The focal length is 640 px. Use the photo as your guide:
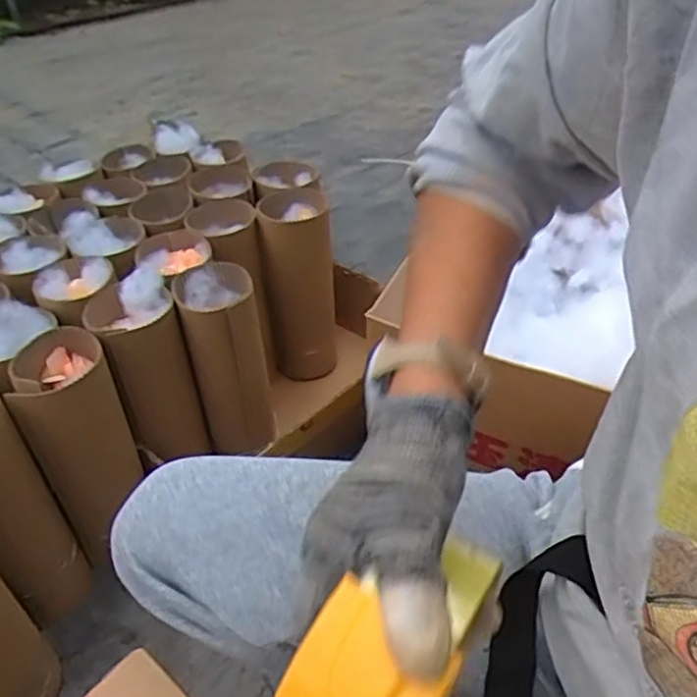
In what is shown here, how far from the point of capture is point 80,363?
66.5 centimetres

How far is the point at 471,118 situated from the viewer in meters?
0.345

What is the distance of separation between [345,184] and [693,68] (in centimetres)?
135.5

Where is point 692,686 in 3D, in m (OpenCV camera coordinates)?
(0.132, 0.129, 0.245)

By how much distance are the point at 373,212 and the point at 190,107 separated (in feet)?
1.749

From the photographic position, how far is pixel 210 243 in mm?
791

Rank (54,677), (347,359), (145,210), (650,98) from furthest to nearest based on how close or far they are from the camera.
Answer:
(347,359)
(145,210)
(54,677)
(650,98)

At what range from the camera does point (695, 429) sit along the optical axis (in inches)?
7.27

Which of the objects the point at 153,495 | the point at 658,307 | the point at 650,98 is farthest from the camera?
the point at 153,495

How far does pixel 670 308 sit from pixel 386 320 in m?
0.486

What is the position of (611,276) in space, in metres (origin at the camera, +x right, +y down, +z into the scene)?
(0.354, -0.097, 0.862)

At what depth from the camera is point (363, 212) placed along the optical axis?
4.833 ft

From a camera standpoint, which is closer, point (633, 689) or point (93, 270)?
point (633, 689)

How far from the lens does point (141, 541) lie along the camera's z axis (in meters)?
0.415

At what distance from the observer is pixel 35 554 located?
66.9 cm

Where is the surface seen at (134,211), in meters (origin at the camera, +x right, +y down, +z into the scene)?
(-0.276, -0.176, 0.824)

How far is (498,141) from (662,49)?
12.5 cm

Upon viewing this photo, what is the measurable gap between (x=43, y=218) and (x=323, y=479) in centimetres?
57.8

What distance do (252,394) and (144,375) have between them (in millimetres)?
153

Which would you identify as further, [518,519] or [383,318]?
[383,318]

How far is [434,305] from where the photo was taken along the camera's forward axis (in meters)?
0.316

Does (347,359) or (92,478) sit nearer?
(92,478)

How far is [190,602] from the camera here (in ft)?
1.355
